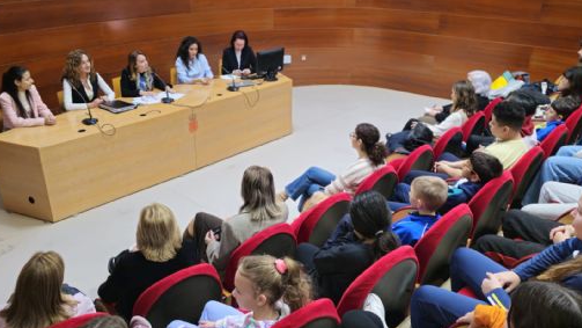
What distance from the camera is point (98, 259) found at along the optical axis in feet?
12.4

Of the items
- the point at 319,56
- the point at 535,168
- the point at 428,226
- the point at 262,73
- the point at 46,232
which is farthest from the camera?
the point at 319,56

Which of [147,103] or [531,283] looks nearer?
[531,283]

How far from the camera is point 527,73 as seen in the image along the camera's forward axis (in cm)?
663

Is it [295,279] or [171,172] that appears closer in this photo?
[295,279]

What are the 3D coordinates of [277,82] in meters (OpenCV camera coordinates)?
(-0.16, -0.92, 5.90)

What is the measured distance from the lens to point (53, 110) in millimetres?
5982

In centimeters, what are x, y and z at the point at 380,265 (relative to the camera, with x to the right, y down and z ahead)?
(35, 40, 205)

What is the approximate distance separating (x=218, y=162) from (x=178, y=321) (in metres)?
3.40

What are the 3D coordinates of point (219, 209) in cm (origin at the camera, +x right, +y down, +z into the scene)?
(-62, 39, 451)

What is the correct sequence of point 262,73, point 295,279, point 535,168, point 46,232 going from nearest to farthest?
point 295,279
point 535,168
point 46,232
point 262,73

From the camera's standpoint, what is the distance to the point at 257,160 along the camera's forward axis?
217 inches

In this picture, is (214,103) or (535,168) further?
(214,103)

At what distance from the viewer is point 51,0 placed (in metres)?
5.58

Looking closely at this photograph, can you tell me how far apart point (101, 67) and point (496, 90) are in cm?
469

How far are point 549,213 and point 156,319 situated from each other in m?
2.22

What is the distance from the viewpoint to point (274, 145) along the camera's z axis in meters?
5.93

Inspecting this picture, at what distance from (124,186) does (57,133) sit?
0.75 metres

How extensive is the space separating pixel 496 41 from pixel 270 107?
3.39m

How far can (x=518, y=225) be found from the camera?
9.14 feet

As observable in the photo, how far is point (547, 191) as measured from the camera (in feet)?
10.4

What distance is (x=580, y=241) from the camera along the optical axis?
2227 millimetres

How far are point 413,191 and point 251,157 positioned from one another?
3130 mm
